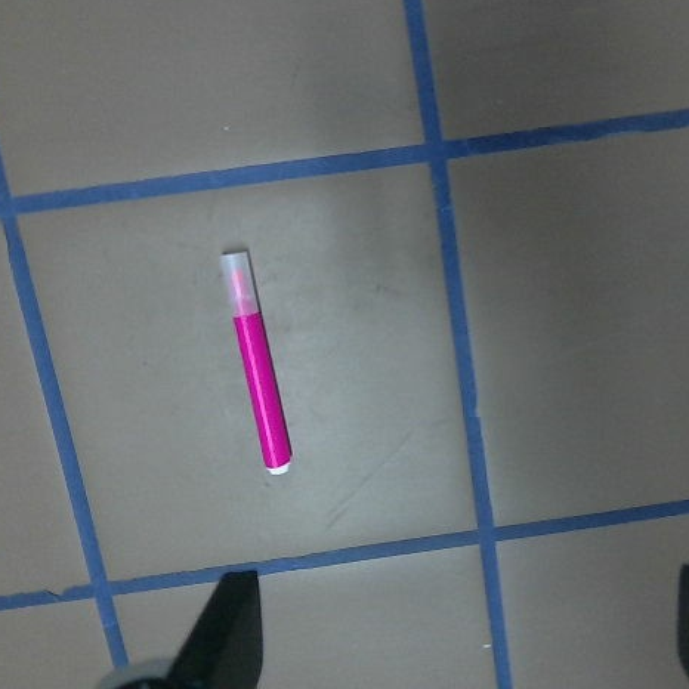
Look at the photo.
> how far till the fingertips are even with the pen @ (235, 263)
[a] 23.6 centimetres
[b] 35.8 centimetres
[a]
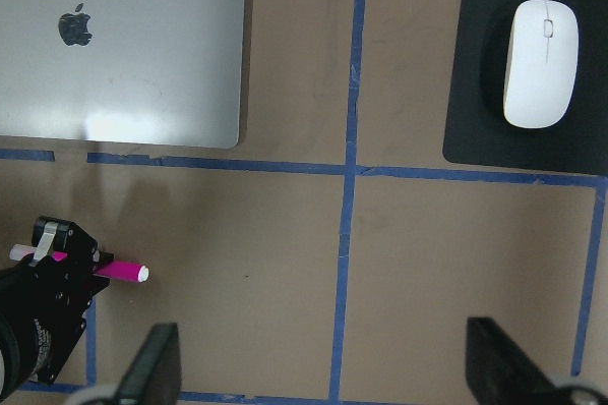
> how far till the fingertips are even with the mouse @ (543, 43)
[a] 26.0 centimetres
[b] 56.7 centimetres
[a]
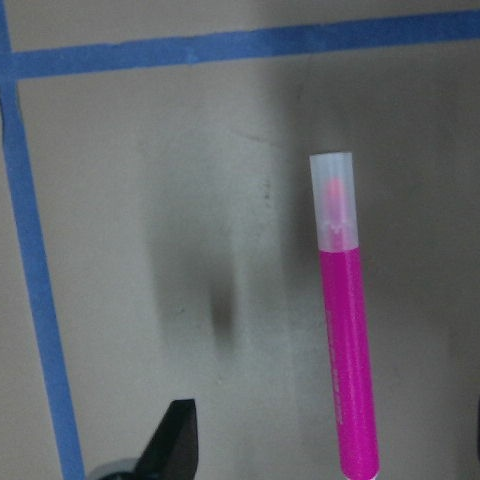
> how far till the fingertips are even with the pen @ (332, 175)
2.3 centimetres
